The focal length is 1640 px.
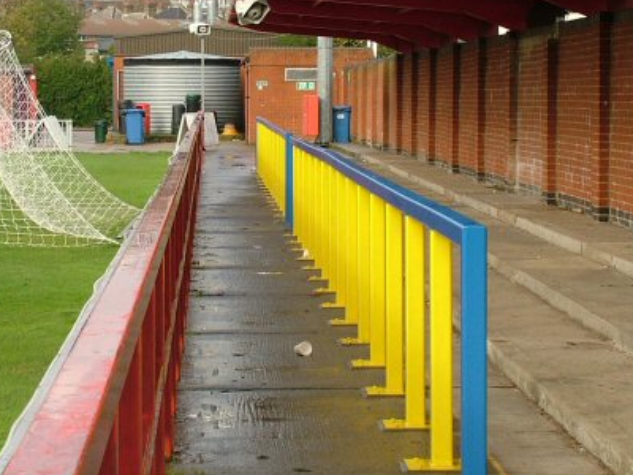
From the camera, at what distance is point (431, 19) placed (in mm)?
26385

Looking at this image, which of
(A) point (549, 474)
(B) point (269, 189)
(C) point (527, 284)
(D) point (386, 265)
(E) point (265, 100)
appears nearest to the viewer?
(A) point (549, 474)

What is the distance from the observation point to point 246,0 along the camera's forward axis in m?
24.2

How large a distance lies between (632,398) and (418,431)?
1.09 metres

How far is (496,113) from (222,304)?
10.7m

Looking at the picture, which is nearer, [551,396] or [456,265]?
[551,396]

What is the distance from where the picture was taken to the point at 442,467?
7169 millimetres

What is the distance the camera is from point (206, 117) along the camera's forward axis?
161ft

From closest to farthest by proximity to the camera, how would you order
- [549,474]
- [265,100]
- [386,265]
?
[549,474], [386,265], [265,100]

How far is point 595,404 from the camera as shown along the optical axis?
26.6ft

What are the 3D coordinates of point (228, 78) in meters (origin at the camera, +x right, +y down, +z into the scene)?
(-3.24, -5.88, 60.27)

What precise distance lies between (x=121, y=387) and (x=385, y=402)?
18.0ft

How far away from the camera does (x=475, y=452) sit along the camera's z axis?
20.4 ft

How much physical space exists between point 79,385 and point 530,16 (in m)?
19.3

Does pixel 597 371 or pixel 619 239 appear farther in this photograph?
pixel 619 239

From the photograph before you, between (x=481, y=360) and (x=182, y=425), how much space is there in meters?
2.58

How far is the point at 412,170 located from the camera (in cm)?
2802

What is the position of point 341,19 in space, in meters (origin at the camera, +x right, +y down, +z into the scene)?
(0.44, -3.86, 28.97)

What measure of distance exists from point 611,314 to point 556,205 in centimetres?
861

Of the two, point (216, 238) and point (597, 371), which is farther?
point (216, 238)

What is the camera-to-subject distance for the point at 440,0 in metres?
22.8

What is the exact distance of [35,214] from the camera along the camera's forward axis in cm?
2221

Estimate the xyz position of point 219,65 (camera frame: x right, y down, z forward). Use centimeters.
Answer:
(-358, -632, 6006)
